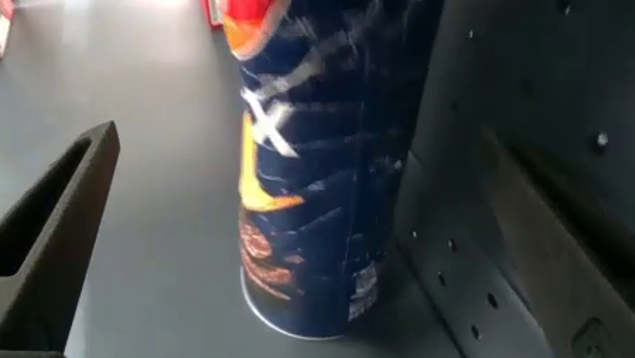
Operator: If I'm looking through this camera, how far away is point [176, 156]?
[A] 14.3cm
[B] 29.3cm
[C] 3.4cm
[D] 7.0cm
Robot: [B]
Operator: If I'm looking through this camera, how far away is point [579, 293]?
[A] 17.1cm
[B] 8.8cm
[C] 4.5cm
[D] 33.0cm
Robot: [B]
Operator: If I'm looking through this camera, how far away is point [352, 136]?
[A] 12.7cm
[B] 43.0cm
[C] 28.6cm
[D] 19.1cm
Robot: [A]
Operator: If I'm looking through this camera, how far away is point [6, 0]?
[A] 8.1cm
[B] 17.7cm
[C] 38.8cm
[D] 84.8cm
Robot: [C]
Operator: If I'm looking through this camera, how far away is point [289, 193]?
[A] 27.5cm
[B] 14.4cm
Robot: [B]
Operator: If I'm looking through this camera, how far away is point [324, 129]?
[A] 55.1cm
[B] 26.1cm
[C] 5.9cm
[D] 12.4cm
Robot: [D]
